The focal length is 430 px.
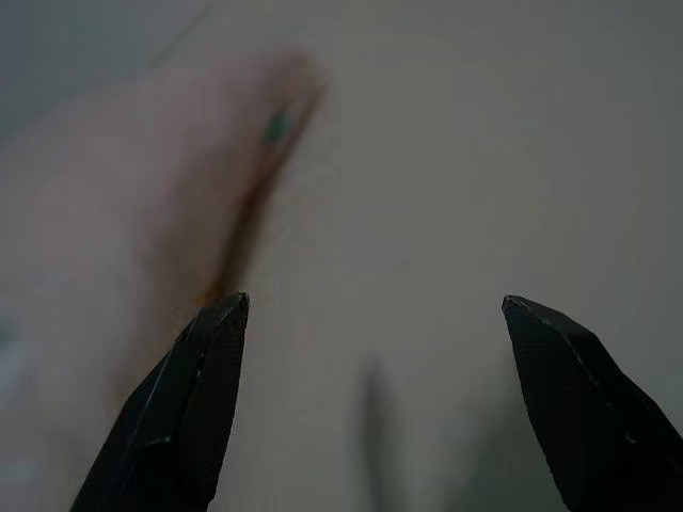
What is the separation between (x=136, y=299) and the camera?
8.77 inches

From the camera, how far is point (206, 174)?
309 millimetres

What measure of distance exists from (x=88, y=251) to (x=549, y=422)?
23.2 cm

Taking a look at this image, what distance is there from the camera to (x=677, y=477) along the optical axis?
60 mm

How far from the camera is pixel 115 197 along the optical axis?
0.829 feet

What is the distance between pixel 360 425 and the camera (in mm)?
223

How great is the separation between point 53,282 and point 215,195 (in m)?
0.120

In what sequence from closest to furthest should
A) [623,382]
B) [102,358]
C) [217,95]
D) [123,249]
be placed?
[623,382] → [102,358] → [123,249] → [217,95]

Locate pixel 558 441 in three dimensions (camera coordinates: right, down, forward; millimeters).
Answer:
(43, 38, 84)

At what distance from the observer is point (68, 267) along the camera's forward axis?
225 mm

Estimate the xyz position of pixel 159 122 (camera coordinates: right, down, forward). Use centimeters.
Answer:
(-13.0, -9.0, 30.7)

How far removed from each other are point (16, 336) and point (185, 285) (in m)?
0.081

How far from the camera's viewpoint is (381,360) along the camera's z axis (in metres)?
0.235

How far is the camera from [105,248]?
0.766 ft

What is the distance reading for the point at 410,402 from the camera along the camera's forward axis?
8.64 inches

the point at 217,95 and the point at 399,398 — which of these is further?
the point at 217,95

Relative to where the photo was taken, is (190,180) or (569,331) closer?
(569,331)

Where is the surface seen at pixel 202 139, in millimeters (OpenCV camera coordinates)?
(-104, -82, 323)

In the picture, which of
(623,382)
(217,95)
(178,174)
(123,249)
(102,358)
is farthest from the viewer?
(217,95)

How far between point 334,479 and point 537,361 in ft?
0.516

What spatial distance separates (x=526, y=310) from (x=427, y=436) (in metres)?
0.131

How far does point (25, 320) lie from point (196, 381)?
0.598 ft

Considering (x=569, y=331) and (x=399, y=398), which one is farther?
(x=399, y=398)
